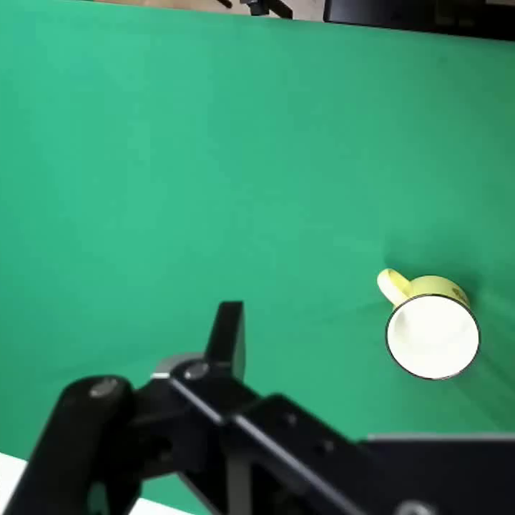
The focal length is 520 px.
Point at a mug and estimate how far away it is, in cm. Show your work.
Position in the image: (432, 326)
Endpoints: (424, 276), (439, 379)
Span in the image = sqrt((439 - 424)^2 + (379 - 276)^2) = 104 px
Real span ≈ 11.0 cm
Distance = focal length * real span / span in the image = 520 * 11.0 / 104 = 55.0 cm
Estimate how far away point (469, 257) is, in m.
0.586
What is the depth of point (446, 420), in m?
0.645
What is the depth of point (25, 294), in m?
0.760
